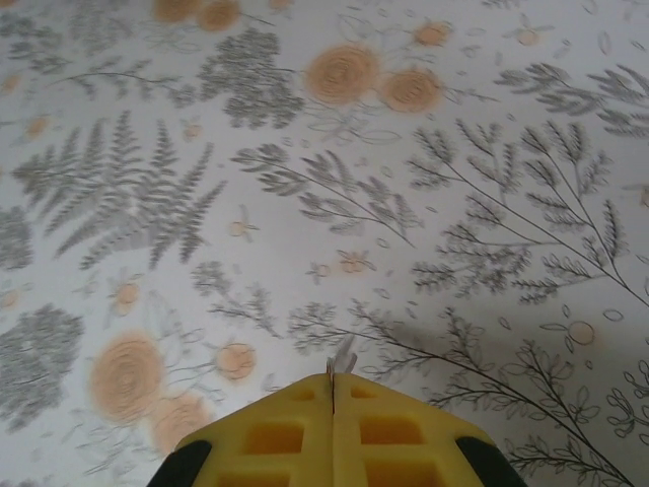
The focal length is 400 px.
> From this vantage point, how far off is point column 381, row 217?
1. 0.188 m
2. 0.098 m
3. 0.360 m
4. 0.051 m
1
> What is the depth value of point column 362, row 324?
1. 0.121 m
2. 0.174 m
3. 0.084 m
2
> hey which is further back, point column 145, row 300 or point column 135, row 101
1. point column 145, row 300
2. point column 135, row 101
2
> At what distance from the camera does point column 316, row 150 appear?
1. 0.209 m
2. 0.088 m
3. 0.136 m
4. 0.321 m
1
